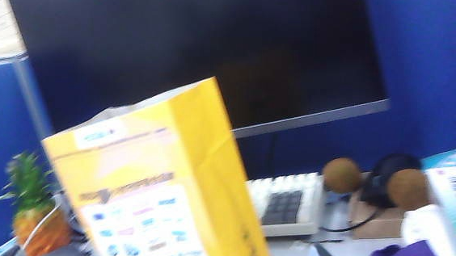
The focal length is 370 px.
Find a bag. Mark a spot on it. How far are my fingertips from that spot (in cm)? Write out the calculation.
Where the fingertips would meet: pixel (167, 250), depth ≈ 9.6 cm
Bag: pixel (151, 174), depth ≈ 34.2 cm
Forward = object depth - fingertip depth = 34.2 - 9.6 = 24.6 cm
Right of the fingertips ≈ -3.8 cm
Down from the fingertips ≈ 2.6 cm
Straight-line distance = √(forward² + right² + down²) = √(24.6² + (-3.8)² + 2.6²) = 25.0 cm
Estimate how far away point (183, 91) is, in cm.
35.6
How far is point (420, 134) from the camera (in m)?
0.635
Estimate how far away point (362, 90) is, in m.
0.519
